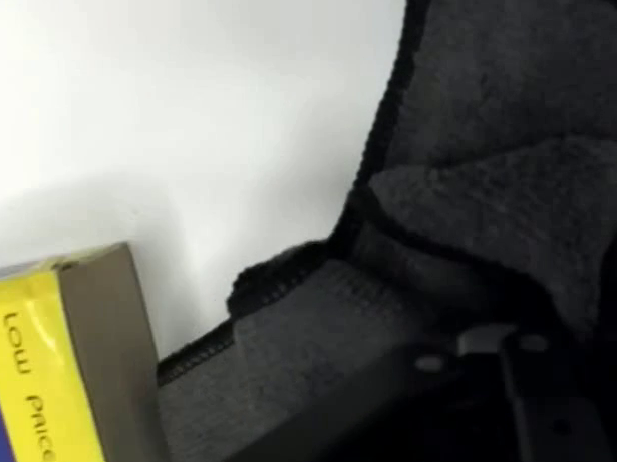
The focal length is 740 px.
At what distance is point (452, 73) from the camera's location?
0.507 feet

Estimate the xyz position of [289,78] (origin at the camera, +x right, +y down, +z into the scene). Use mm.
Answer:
(-5, -47, 229)

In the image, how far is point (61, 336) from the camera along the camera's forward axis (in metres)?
0.200

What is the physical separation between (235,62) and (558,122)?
115 mm

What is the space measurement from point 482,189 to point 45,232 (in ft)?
0.528

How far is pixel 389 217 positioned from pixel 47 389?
11.2 centimetres

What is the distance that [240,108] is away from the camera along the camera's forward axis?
23.3 cm

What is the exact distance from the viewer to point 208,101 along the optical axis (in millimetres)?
235

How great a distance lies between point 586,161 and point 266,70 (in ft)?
0.393

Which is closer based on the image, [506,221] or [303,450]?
[303,450]

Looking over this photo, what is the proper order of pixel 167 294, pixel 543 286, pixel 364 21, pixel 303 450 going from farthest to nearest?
pixel 167 294
pixel 364 21
pixel 543 286
pixel 303 450

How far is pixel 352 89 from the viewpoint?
0.741 feet

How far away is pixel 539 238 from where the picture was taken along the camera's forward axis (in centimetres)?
13.2

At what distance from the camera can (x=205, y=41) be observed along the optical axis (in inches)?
9.17

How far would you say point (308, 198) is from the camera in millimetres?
232

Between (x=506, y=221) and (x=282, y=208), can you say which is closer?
(x=506, y=221)

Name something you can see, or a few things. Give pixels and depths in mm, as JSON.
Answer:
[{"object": "cloth", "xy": [514, 68], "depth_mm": 152}]

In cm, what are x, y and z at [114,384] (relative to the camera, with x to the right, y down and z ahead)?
(-5.3, 4.3, 21.4)
